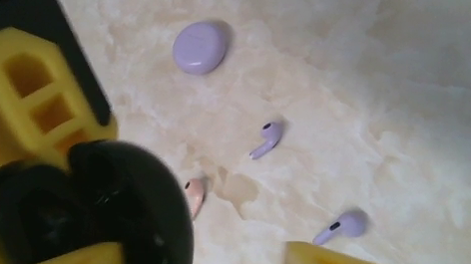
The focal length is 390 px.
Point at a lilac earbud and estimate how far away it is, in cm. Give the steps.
Position in the image: (272, 130)
Endpoints: (260, 157), (276, 122)
Apparent size = √((276 − 260)² + (157 − 122)²) = 38 px
Real size ≈ 3.0 cm
Distance = focal length × real size / apparent size = 390 × 3.0 / 38 = 30.8 cm
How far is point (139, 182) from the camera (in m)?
0.088
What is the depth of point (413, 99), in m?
0.269
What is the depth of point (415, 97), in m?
0.269
